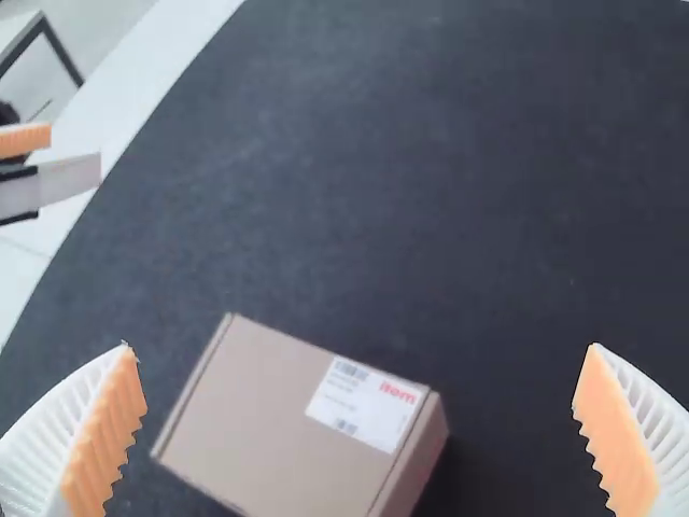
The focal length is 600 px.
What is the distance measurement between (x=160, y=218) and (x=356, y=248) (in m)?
0.249

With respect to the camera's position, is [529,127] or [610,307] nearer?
[610,307]

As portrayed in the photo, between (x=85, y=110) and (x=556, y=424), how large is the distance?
847mm

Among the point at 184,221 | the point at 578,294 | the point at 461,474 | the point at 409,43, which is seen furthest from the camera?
the point at 409,43

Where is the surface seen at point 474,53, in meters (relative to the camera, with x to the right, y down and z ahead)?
(0.152, -0.273, 0.685)

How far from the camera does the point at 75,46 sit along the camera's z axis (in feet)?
5.468

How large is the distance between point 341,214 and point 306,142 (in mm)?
122

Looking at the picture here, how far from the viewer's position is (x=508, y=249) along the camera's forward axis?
0.526 metres

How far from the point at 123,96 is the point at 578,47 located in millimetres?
682

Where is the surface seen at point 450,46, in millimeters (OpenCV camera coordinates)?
(125, -288, 703)

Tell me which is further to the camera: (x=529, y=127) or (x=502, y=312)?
(x=529, y=127)

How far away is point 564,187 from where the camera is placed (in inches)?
21.51

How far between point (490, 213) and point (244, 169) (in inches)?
11.23

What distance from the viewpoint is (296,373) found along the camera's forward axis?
404mm

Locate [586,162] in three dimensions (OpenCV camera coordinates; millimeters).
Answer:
(239, -112, 557)

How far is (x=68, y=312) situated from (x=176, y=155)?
24.3 cm

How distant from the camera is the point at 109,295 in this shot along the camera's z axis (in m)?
0.616

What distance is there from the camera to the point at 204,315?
0.569m

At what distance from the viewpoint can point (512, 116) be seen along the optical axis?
0.612 metres

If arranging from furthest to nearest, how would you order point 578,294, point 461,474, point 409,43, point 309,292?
point 409,43 → point 309,292 → point 578,294 → point 461,474

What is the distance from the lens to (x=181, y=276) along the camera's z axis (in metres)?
0.603

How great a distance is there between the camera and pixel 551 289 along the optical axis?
49.3 centimetres

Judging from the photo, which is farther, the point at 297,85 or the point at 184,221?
the point at 297,85
